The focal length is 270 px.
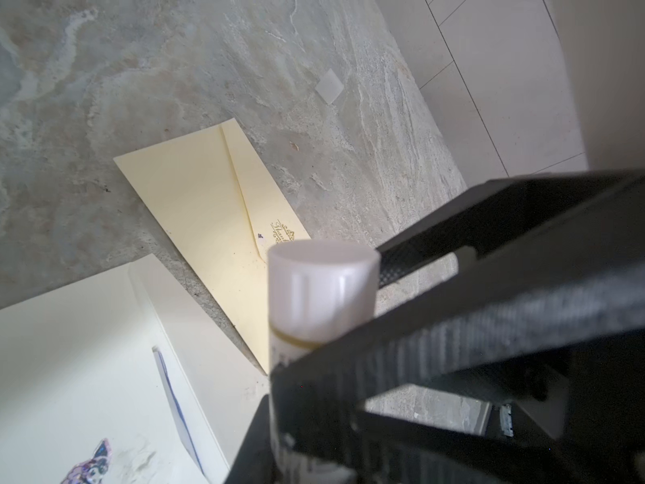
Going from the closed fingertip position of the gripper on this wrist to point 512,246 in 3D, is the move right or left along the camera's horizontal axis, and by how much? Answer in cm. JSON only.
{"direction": "right", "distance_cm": 4.2}

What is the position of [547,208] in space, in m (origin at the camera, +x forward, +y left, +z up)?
(0.077, -0.060, 0.008)

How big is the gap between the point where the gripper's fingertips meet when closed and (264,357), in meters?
0.128

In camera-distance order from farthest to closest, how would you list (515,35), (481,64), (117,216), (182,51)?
(481,64) → (515,35) → (182,51) → (117,216)

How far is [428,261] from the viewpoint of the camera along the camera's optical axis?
0.080m

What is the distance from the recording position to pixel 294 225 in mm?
259

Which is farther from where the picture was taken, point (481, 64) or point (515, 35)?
point (481, 64)

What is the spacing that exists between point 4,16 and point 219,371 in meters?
0.257

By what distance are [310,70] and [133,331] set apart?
12.64 inches

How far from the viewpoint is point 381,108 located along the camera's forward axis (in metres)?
0.416

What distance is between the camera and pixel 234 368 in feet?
0.634

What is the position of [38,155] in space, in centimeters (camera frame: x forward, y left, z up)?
(15.7, 17.5, 5.0)

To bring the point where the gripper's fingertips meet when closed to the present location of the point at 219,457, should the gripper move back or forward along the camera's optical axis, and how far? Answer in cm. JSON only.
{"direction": "forward", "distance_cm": 8.1}

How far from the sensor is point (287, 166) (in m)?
0.277

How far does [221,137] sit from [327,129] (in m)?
0.138

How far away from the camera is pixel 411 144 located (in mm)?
447

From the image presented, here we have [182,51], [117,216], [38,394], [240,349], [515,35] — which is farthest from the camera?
[515,35]

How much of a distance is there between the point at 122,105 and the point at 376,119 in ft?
1.018

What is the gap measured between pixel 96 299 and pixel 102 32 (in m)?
0.187

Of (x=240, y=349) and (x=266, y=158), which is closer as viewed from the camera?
(x=240, y=349)

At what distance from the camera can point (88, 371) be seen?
144 millimetres

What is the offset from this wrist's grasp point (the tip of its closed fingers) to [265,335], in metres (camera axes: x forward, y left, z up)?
(0.123, 0.040, -0.016)

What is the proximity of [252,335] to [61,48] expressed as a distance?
23.2cm

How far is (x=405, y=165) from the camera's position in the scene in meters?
0.418

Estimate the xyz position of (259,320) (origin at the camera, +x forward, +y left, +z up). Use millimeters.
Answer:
(214, 52, -60)

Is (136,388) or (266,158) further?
(266,158)

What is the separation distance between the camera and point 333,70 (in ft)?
1.206
